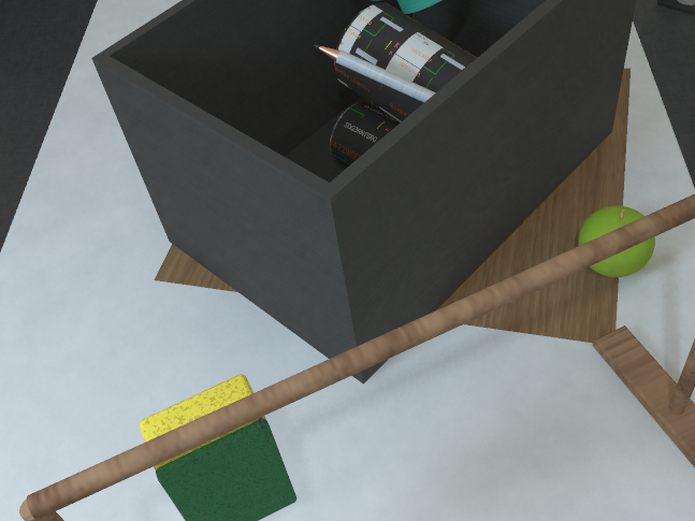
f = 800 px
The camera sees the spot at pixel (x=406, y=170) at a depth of fifty-five centimetres.
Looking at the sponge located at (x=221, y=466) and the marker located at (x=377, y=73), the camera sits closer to the sponge.
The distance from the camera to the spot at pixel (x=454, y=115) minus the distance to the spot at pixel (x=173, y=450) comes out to twenty-one centimetres.
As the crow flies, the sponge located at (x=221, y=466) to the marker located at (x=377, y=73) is thirty-nine centimetres.
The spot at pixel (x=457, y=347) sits sixty-eight centimetres from the camera.
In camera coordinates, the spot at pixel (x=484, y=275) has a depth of seventy-two centimetres.
